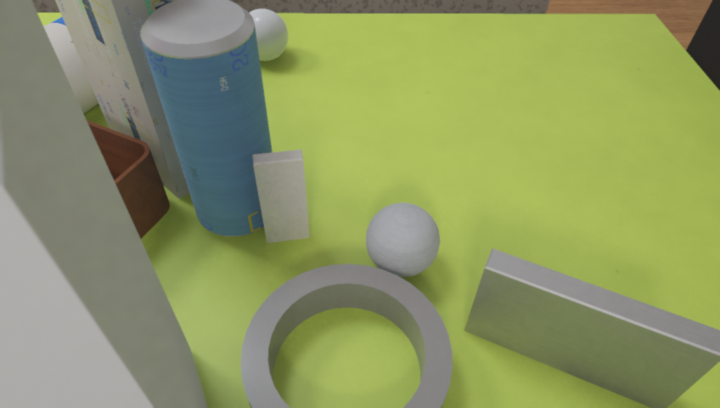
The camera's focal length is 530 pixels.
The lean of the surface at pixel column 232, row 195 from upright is 0 deg.
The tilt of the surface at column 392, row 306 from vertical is 0 deg.
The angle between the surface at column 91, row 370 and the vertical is 0 deg.
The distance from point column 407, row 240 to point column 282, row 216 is 7.8 cm.
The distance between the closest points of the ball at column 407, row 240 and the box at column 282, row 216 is 3.7 cm.
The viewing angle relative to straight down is 43 deg.
